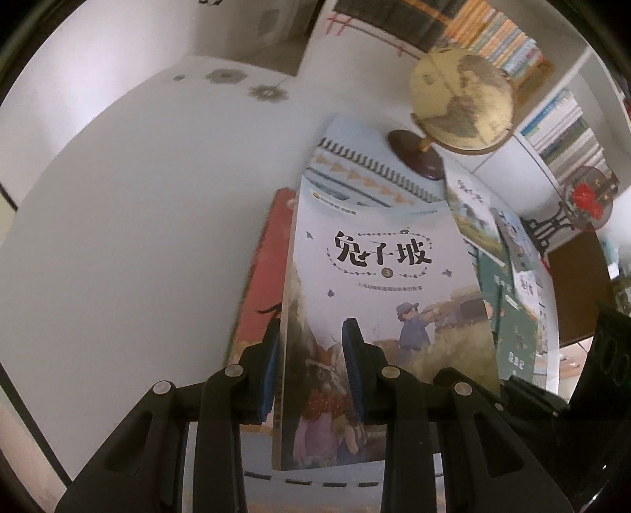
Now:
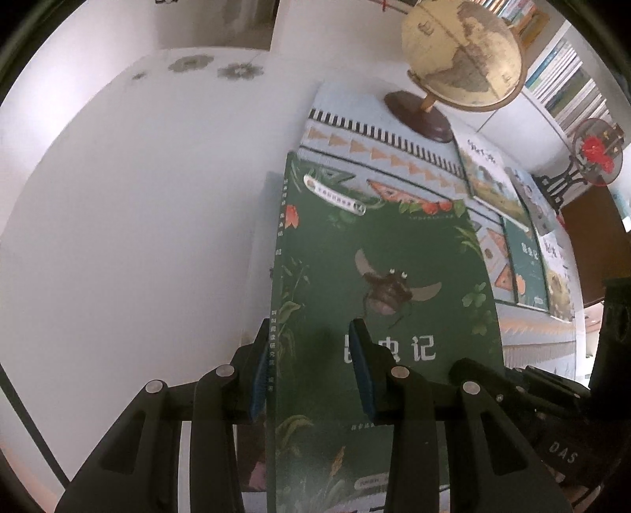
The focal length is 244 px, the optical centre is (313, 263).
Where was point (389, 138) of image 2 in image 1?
[383, 171]
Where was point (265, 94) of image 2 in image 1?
[286, 118]
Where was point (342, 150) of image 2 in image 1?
[341, 176]
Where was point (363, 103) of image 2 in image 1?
[367, 137]
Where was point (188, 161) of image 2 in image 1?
[216, 164]
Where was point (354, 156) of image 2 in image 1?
[350, 182]
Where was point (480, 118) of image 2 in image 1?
[473, 160]
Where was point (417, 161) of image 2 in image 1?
[404, 193]
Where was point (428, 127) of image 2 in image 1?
[421, 164]
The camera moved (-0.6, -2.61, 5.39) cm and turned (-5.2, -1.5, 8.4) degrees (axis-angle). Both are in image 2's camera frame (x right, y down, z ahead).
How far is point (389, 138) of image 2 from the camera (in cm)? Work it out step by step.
Same point in image 1: (383, 171)
Lens distortion: too large to triangulate
Estimated depth ≈ 29.2 cm
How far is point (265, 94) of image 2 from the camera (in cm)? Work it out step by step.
Same point in image 1: (286, 118)
Lens distortion: too large to triangulate
Estimated depth ≈ 27.5 cm
